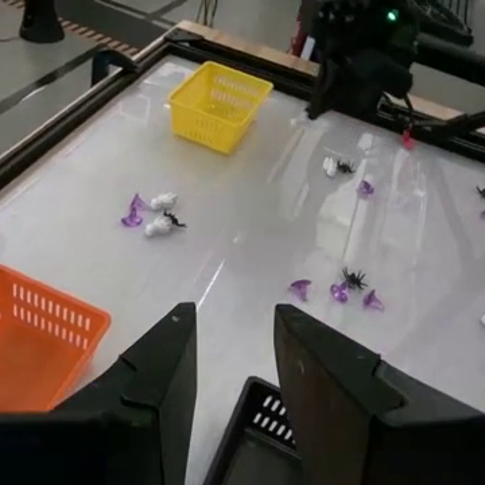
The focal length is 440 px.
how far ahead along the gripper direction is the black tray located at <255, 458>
Around 0.171 m
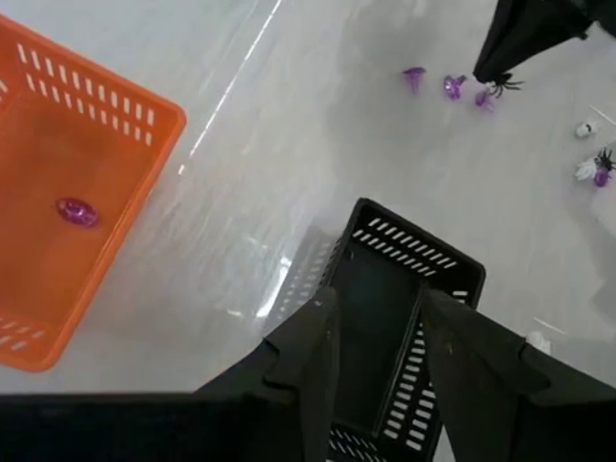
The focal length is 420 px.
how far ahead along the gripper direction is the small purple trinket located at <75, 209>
Around 0.145 m
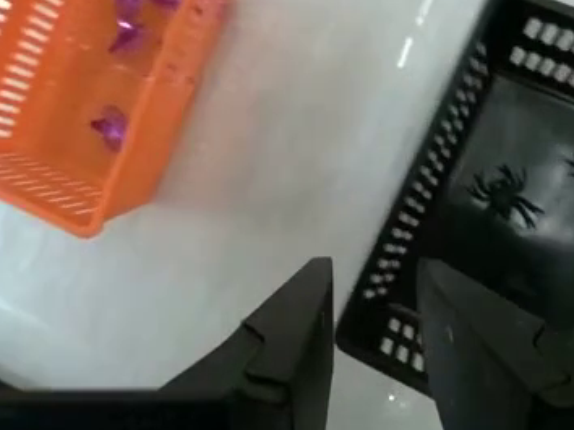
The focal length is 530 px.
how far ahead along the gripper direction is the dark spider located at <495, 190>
Around 0.134 m
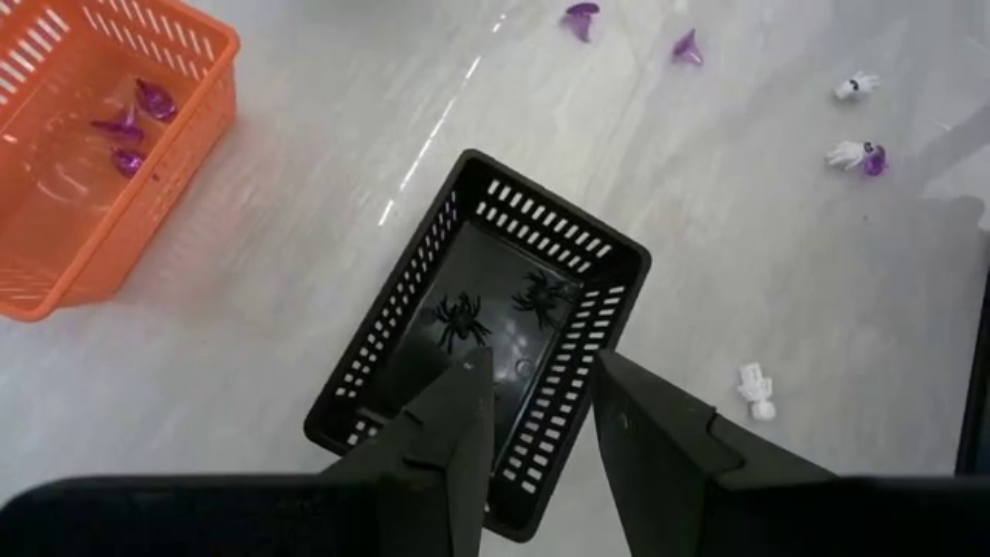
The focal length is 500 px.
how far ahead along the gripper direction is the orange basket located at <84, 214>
Around 0.152 m
